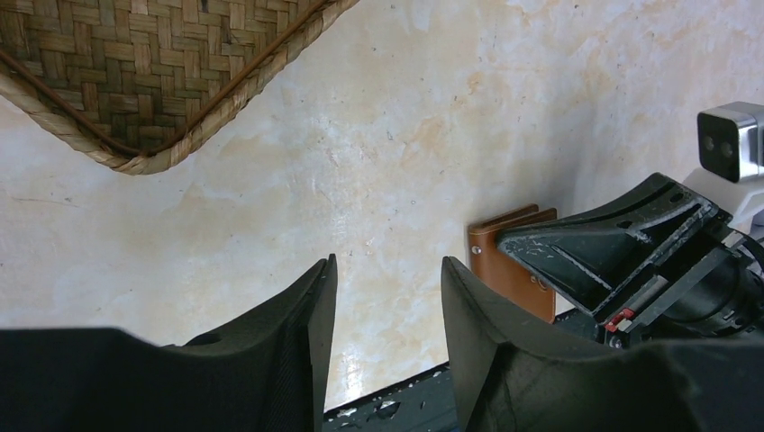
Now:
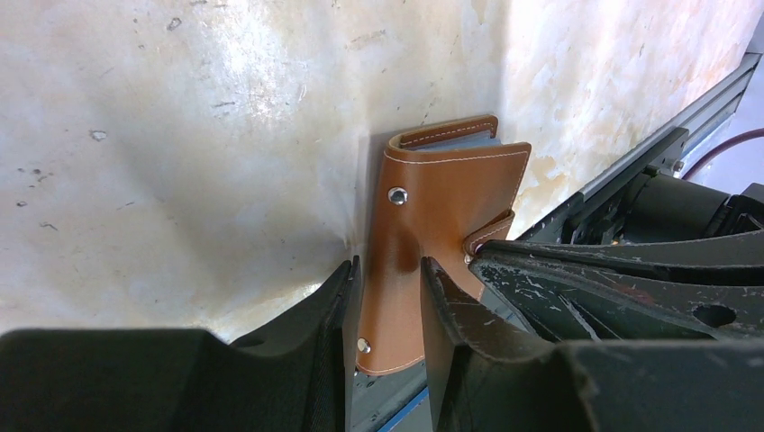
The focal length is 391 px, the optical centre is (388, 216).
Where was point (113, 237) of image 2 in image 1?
[403, 239]
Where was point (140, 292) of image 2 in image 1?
[401, 265]
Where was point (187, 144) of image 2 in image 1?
[433, 211]
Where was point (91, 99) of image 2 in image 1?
[415, 191]
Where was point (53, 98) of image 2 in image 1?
[408, 189]
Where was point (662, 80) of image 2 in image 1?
hidden
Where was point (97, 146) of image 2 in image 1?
[411, 205]
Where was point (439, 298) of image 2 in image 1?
on the gripper
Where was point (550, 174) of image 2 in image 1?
hidden
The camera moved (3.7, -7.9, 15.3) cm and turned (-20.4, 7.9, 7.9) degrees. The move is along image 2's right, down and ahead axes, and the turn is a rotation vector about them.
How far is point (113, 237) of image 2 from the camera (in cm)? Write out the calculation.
In image 1: (403, 239)
Lens distortion: small
Without the rotation = (403, 239) rotated by (20.4, -7.9, -7.9) degrees = (341, 98)
Disparity in x = 341 - 113 = 228 px
Pixels from centre = 341 - 388 = -47 px
Depth = (focal length × move right - pixels from centre × move ahead) / disparity = (391 × 3.7 - (-47) × 15.3) / 228 = (1446.7 - (-719.1)) / 228 = 2165.8 / 228 = 9.5 cm
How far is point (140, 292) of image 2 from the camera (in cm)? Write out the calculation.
In image 1: (401, 265)
Lens distortion: small
Without the rotation = (401, 265) rotated by (20.4, -7.9, -7.9) degrees = (343, 126)
Disparity in x = 343 - 140 = 203 px
Pixels from centre = 343 - 388 = -45 px
Depth = (focal length × move right - pixels from centre × move ahead) / disparity = (391 × 3.7 - (-45) × 15.3) / 203 = (1446.7 - (-688.5)) / 203 = 2135.2 / 203 = 10.5 cm
